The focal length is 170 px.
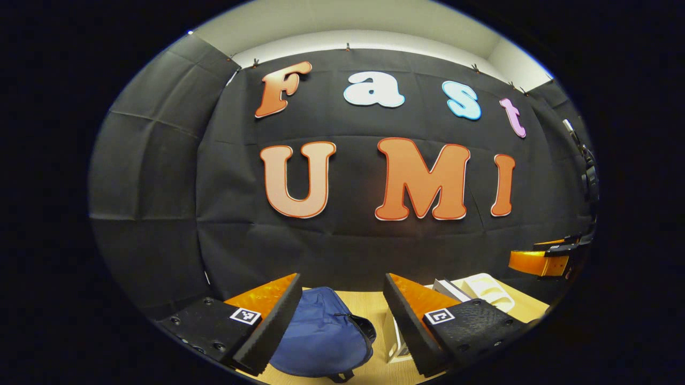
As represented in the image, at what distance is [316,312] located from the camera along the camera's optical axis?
1.310 ft

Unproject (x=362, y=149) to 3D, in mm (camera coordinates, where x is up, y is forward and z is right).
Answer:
(173, 555, 69)

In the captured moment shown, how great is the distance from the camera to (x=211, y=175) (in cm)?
55.0

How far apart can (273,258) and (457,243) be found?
2.503 ft

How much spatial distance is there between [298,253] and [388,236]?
0.37 meters

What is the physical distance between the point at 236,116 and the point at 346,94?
1.581 feet

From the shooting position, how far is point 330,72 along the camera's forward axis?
1.742 feet

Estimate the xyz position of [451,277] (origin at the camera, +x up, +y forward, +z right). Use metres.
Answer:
(-0.413, 0.555, 0.487)

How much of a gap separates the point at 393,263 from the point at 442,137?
0.57 meters

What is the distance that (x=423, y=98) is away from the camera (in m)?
0.49

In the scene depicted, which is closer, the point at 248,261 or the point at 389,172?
the point at 389,172

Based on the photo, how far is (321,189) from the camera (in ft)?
1.96

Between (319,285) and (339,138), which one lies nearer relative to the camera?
(339,138)

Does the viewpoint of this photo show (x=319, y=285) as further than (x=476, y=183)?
Yes

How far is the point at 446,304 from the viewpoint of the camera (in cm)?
7.3

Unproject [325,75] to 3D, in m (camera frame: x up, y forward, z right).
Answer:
(0.554, 0.535, -0.064)

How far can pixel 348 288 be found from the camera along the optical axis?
25.53 inches

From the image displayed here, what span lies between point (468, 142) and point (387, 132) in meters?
0.30

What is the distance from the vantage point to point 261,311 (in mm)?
72

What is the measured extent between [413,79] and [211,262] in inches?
48.86

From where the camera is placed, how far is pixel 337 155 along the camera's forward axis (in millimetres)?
572
